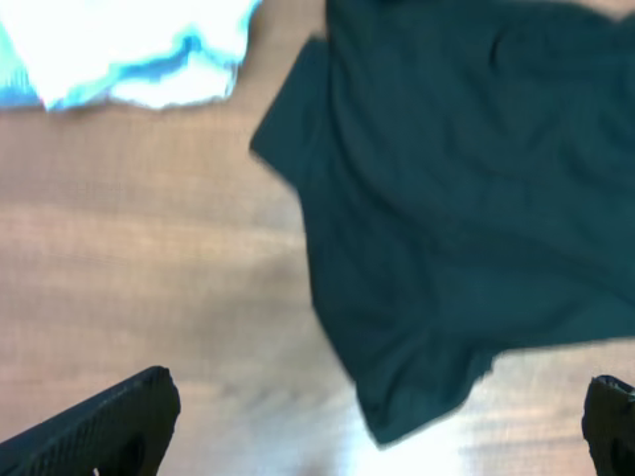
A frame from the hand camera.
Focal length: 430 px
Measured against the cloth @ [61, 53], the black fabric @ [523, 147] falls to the right in the image.
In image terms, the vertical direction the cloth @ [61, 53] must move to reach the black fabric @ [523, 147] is down.
